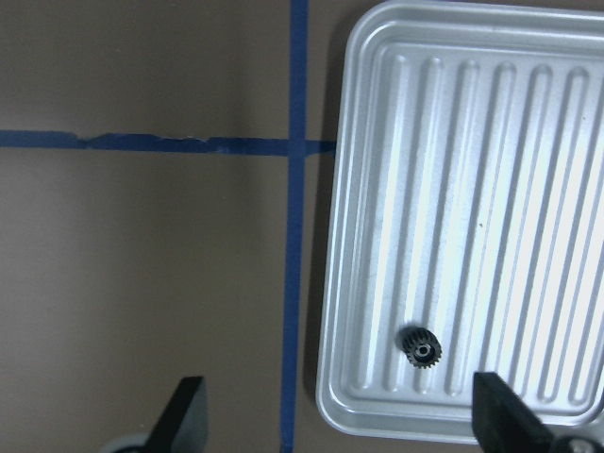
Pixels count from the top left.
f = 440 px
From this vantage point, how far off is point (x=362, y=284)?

10.7 in

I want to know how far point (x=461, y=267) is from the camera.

10.6 in

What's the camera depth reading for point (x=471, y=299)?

10.7 in

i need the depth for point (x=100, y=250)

10.8 in

